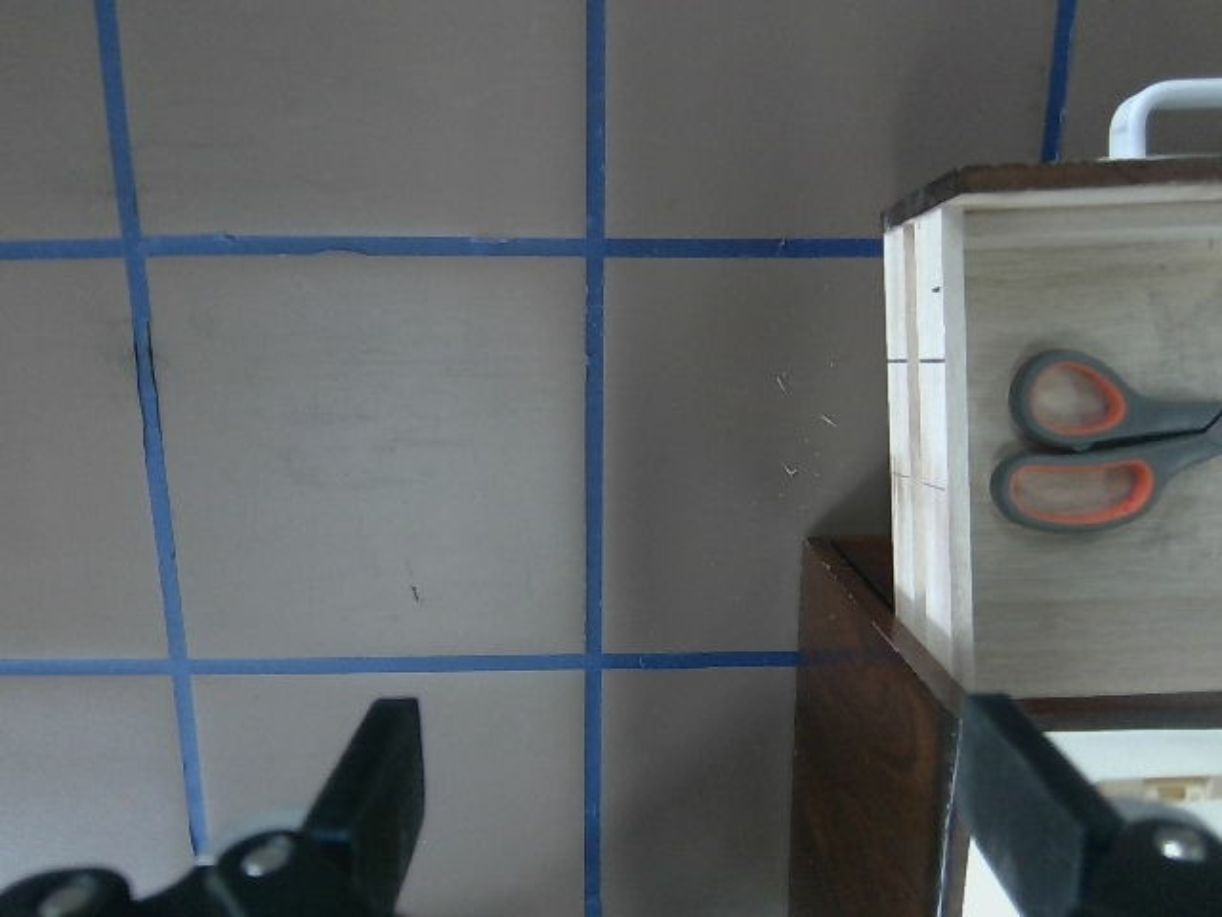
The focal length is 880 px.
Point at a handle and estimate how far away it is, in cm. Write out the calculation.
Location: (1079, 491)
Endpoints: (1103, 450), (1113, 526)
Apparent size = sqrt((1113 - 1103)^2 + (526 - 450)^2) = 77 px
Real size ≈ 3.3 cm
Distance = focal length * real size / apparent size = 880 * 3.3 / 77 = 37.7 cm
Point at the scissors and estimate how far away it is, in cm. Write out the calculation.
Location: (1127, 440)
Endpoints: (1092, 530), (1124, 381)
Apparent size = sqrt((1124 - 1092)^2 + (530 - 381)^2) = 152 px
Real size ≈ 6.7 cm
Distance = focal length * real size / apparent size = 880 * 6.7 / 152 = 38.8 cm
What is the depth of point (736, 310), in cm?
48.3
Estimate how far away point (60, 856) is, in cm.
52.9
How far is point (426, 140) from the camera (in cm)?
46.4
